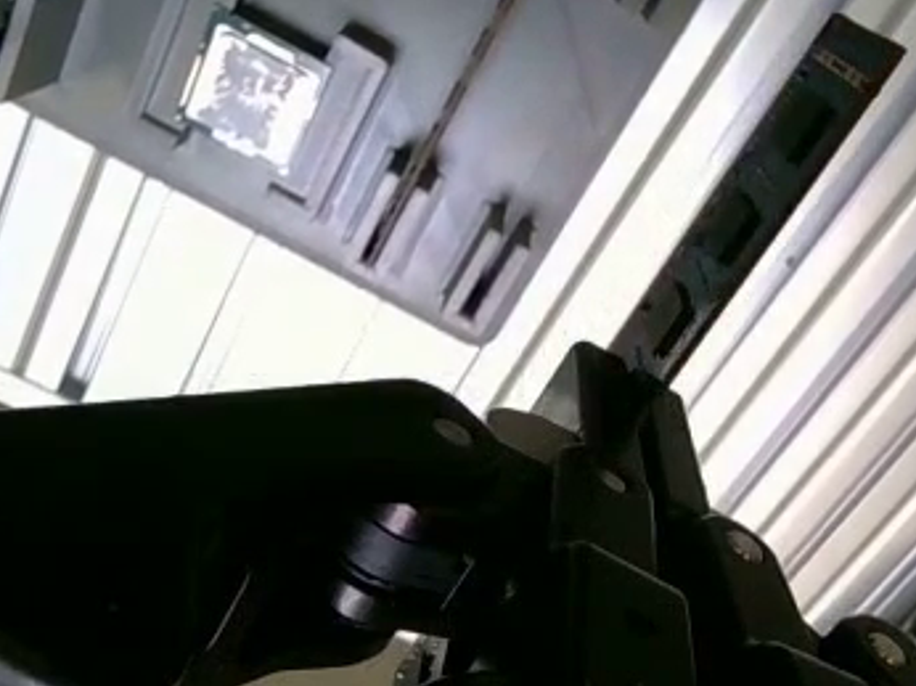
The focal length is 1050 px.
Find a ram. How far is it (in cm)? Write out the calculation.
Location: (761, 194)
Edges: (637, 359), (870, 31)
Span in the image = sqrt((870 - 637)^2 + (359 - 31)^2) = 402 px
Real span: about 5.4 cm
Depth = focal length * real span / span in the image = 1050 * 5.4 / 402 = 14.1 cm
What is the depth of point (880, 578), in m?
0.43
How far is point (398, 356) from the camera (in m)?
0.38
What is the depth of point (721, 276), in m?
0.15
